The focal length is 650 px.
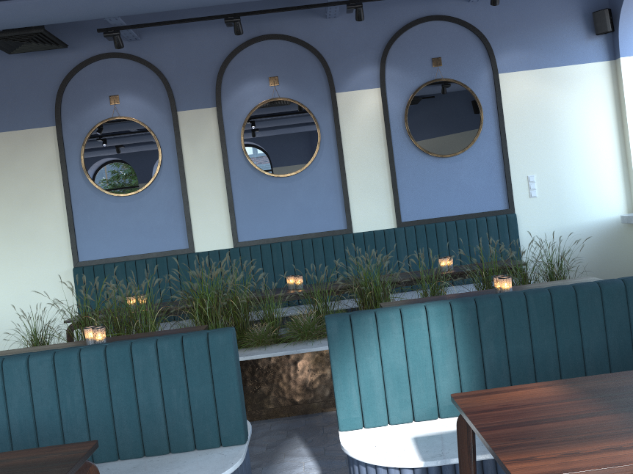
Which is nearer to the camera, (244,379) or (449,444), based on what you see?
(449,444)

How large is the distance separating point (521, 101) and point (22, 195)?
548 cm

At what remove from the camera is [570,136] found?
705 cm

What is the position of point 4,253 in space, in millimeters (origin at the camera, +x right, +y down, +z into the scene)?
(-3337, 175, 7045)

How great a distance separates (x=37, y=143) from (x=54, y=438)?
4952 mm

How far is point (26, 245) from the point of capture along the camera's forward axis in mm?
7041

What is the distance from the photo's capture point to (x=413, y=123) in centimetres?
702

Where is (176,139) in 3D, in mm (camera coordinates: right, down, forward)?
(-1499, -1052, 6991)

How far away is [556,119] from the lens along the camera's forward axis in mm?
7038

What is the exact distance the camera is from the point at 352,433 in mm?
2799

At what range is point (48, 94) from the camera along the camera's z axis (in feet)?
22.9

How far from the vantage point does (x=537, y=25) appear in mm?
7003

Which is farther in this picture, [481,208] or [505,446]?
[481,208]

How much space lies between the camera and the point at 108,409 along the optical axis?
9.23 feet

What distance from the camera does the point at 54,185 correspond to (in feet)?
23.0

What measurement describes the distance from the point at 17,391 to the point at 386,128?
501cm

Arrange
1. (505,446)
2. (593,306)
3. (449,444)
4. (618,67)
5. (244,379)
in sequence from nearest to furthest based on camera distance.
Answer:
(505,446) < (449,444) < (593,306) < (244,379) < (618,67)

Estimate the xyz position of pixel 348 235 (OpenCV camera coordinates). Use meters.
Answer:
(0.34, -0.01, 6.99)

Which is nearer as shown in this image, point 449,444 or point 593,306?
point 449,444

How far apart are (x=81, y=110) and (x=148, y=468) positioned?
5216 millimetres

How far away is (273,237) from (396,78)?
218 centimetres

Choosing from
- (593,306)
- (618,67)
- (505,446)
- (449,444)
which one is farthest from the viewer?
(618,67)

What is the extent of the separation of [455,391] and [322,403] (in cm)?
197
